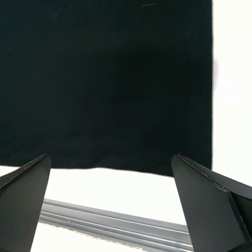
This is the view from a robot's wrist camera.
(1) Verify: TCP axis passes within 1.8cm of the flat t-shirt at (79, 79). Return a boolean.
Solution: False
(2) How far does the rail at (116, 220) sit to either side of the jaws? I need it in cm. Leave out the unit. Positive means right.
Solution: 1.0
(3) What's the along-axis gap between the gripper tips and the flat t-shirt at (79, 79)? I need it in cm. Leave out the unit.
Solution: 11.2
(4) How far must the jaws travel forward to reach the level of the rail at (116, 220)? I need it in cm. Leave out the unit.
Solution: 3.5
